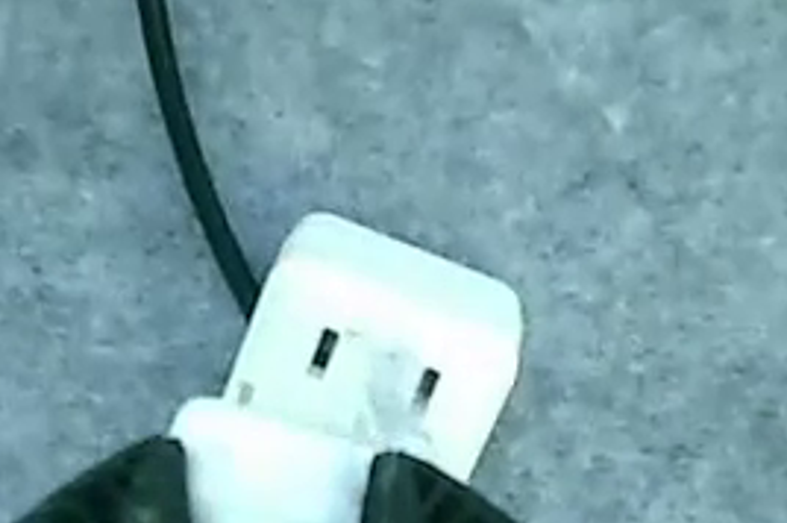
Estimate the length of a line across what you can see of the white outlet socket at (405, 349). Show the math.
True size: about 3.0 cm
Edge pixels: (260, 301), (511, 385)
Size in pixels = sqrt((511 - 260)^2 + (385 - 301)^2) = 265 px
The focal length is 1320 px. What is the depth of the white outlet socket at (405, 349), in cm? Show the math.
Depth = focal length * true size / size in pixels = 1320 * 3.0 / 265 = 14.9 cm
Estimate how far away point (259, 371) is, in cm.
15.0
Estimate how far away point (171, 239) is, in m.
0.171
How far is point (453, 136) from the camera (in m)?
0.161
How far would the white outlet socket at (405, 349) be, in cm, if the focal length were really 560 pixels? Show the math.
Depth = focal length * true size / size in pixels = 560 * 3.0 / 265 = 6.3 cm
